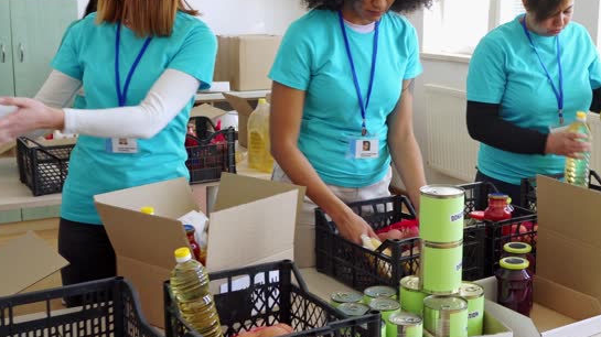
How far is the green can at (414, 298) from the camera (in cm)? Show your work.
Edge pixels: (413, 275), (413, 314)
Actual size ≈ 7.2 cm
Apparent size = 314 - 275 = 39 px
Focal length ≈ 790 px
Distance = focal length * actual size / apparent size = 790 * 7.2 / 39 = 145.8 cm
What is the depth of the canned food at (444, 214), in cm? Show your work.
Edge pixels: (441, 186), (441, 243)
Actual size ≈ 10.0 cm
Apparent size = 243 - 186 = 57 px
Distance = focal length * actual size / apparent size = 790 * 10.0 / 57 = 138.6 cm
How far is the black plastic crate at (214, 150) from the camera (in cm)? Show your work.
Edge pixels: (206, 117), (206, 183)
Actual size ≈ 25.3 cm
Apparent size = 183 - 117 = 66 px
Distance = focal length * actual size / apparent size = 790 * 25.3 / 66 = 302.8 cm
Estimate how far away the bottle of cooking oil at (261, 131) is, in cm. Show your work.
Edge pixels: (261, 97), (263, 173)
Actual size ≈ 30.6 cm
Apparent size = sqrt((263 - 261)^2 + (173 - 97)^2) = 76 px
Distance = focal length * actual size / apparent size = 790 * 30.6 / 76 = 318.1 cm
